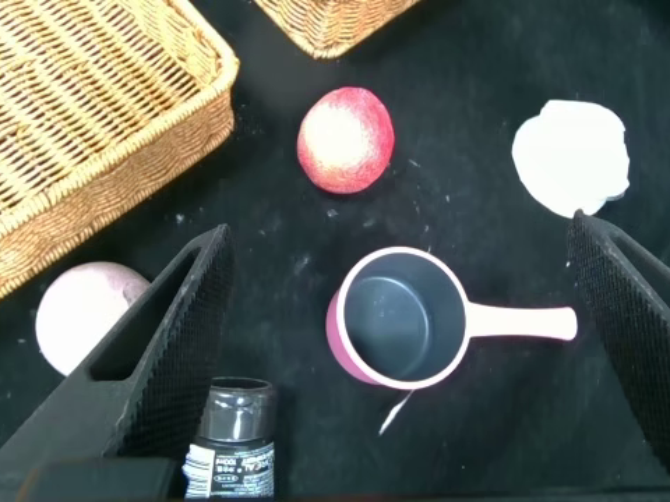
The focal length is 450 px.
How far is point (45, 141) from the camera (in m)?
0.30
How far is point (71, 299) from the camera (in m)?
0.24
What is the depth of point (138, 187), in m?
0.29
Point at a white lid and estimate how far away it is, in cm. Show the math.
Location: (571, 154)
Opposite edges: (512, 158), (628, 158)
Size in the image = 628 − 512 = 116 px
Real size ≈ 10.8 cm
Distance = focal length × real size ÷ size in the image = 450 × 10.8 ÷ 116 = 41.9 cm
